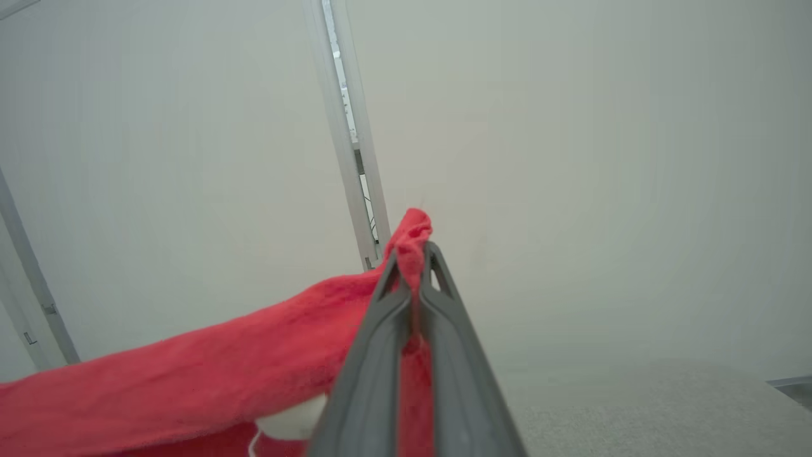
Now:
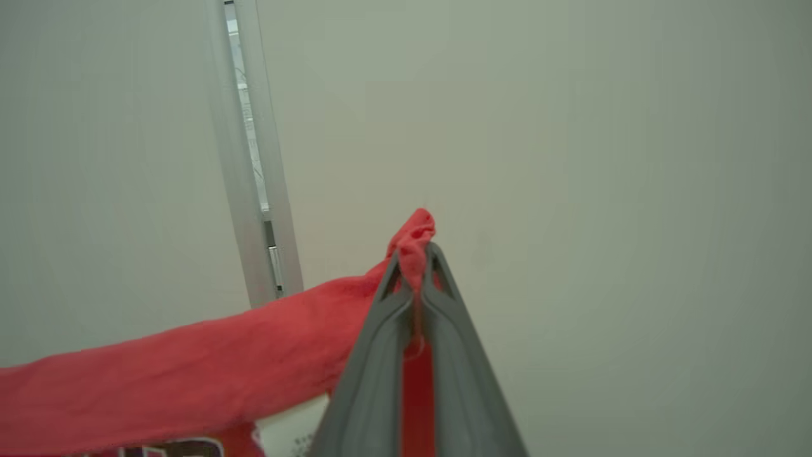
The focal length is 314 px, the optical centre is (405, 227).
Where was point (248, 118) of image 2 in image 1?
[341, 75]
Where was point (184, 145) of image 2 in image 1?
[300, 98]
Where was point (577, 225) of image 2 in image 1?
[581, 132]
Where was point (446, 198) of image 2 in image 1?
[479, 120]
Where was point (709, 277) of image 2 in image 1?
[696, 169]
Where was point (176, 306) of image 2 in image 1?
[299, 210]
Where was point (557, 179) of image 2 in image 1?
[563, 98]
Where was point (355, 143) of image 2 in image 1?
[412, 86]
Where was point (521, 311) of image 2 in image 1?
[539, 202]
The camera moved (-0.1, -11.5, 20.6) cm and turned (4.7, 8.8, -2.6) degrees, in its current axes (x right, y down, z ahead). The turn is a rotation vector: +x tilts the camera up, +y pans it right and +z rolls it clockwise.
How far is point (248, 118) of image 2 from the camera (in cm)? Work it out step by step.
Same point in image 1: (341, 75)
Lens distortion: small
Without the rotation = (341, 75) rotated by (-4.7, -8.8, 2.6) degrees = (299, 96)
Shift in x = 299 - 248 = 51 px
Pixels from centre = 299 - 405 = -106 px
Depth = (focal length × move right - pixels from centre × move ahead) / shift = (314 × (-0.1) - (-106) × 20.6) / 51 = (-31.4 - (-2183.6)) / 51 = 2152.2 / 51 = 42.2 cm
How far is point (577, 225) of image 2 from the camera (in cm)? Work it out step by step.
Same point in image 1: (581, 132)
Lens distortion: small
Without the rotation = (581, 132) rotated by (-4.7, -8.8, 2.6) degrees = (523, 171)
Shift in x = 523 - 577 = -54 px
Pixels from centre = 523 - 405 = 118 px
Depth = (focal length × move right - pixels from centre × move ahead) / shift = (314 × (-0.1) - 118 × 20.6) / (-54) = (-31.4 - 2430.8) / (-54) = -2462.2 / (-54) = 45.6 cm
